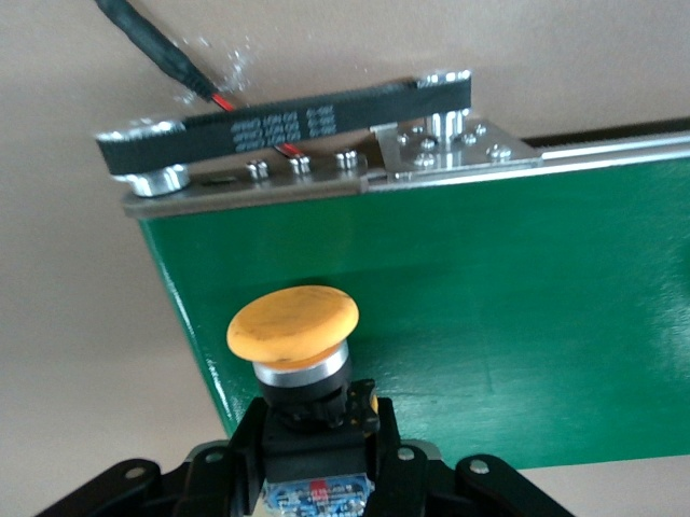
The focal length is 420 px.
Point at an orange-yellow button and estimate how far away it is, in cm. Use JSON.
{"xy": [288, 325], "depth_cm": 11.6}
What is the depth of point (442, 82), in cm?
14.2
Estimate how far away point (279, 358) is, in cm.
11.1
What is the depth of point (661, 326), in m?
0.158
